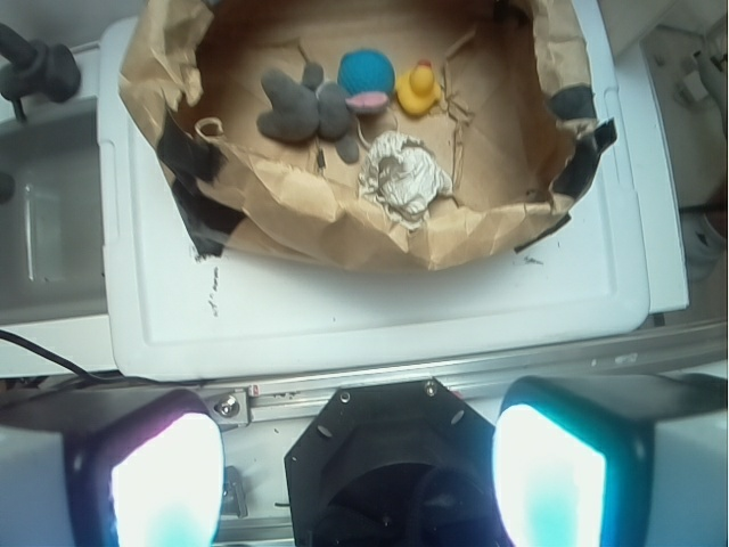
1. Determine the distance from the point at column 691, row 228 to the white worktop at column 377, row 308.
262 mm
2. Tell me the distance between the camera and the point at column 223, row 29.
272 mm
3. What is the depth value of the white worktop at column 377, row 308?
270 mm
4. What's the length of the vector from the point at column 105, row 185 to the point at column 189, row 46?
133 mm
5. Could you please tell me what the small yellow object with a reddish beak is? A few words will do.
A toy duck
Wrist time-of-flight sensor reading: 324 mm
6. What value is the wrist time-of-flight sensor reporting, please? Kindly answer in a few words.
324 mm
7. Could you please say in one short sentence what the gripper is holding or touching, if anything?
The gripper doesn't appear to be holding or touching anything.
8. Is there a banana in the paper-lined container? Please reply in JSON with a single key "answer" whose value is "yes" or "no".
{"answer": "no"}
